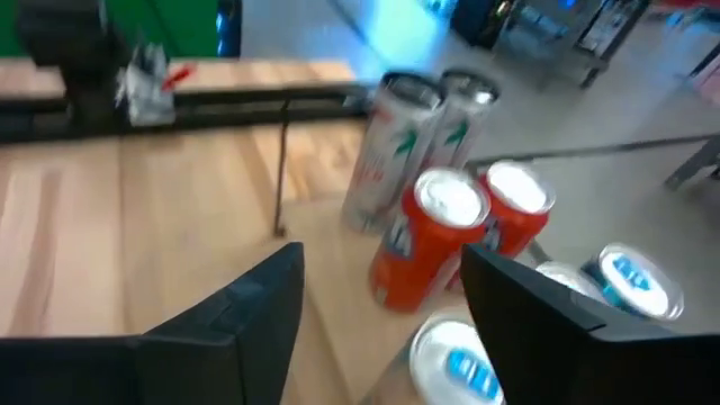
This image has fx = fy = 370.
[request] is the orange-red can near [428, 243] more right than the gripper fingers
[reply] yes
[request] With 20 cm more along my pointing direction, would I still be short of the orange-red can near [428, 243]?
[reply] no
